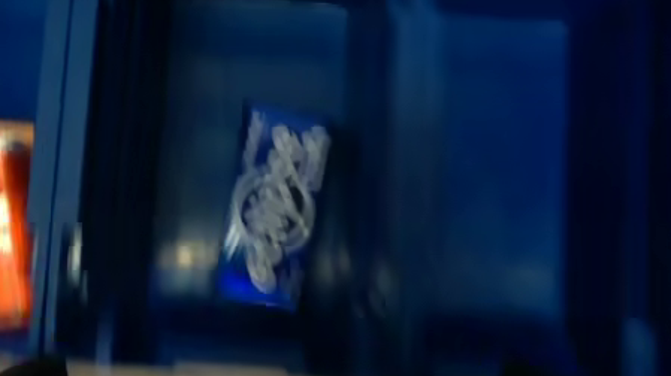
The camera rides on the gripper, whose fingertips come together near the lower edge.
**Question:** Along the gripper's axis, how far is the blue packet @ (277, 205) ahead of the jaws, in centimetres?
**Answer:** 9.9

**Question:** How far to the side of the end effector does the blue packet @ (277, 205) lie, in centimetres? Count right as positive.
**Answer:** -0.6

